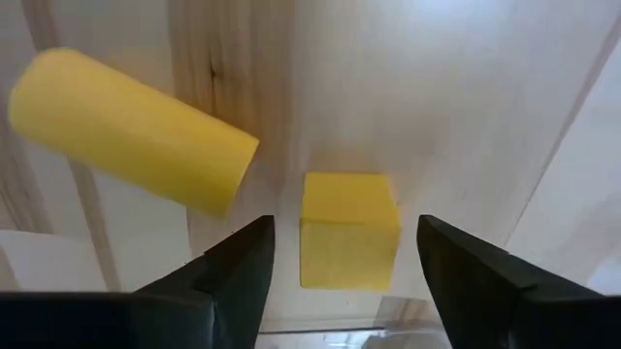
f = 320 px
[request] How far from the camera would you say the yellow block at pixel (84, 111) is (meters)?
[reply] 0.084 m.
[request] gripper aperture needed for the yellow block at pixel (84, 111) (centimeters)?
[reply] 2.7 cm.
